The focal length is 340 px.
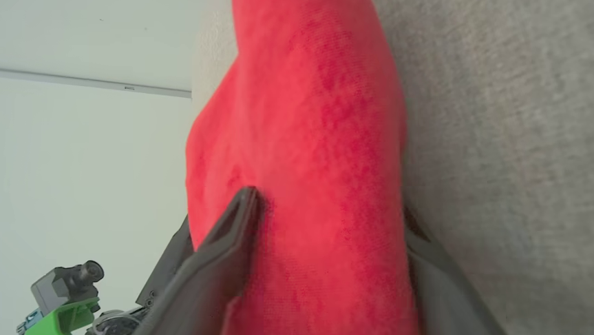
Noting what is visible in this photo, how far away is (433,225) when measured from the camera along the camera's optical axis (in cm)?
9.6

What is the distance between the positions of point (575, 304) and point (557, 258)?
0.40 inches

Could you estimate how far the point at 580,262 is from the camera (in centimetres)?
6.4

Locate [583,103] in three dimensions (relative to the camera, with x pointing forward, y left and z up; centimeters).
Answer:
(5.9, -5.2, 1.2)

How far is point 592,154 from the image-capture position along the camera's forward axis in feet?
0.19

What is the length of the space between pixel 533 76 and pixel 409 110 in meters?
0.03

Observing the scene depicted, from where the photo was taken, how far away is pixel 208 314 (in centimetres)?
7.2

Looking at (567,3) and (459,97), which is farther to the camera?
(459,97)

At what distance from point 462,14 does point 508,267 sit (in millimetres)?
60

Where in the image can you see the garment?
(308,58)

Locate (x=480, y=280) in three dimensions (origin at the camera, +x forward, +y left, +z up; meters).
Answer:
(0.085, -0.048, -0.029)

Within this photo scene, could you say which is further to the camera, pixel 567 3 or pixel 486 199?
pixel 486 199

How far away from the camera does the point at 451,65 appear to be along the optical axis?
0.08 m

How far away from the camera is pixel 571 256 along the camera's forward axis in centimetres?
6.5

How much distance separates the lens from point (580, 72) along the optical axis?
2.29 inches

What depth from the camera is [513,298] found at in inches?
3.10
